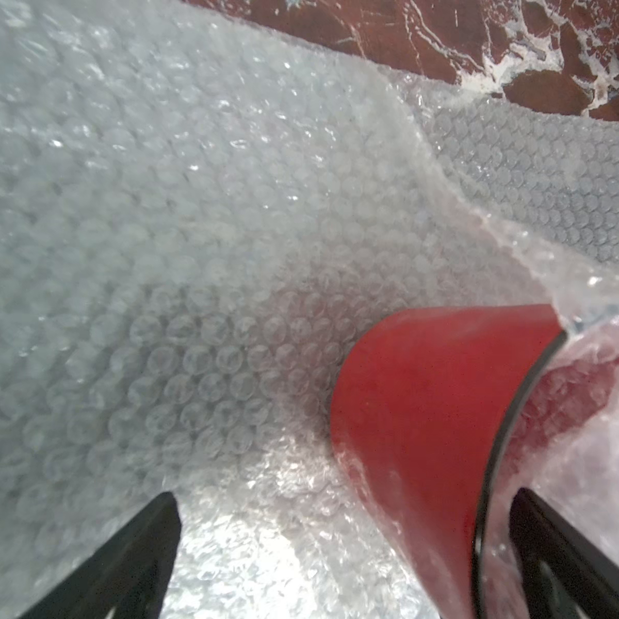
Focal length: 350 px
(1) How would you describe where the red mug at pixel x=426, y=402 is, relative to the fingers, on all three gripper axes in centimeters?
Solution: 2.1 centimetres to the right, 2.9 centimetres up and 0.5 centimetres forward
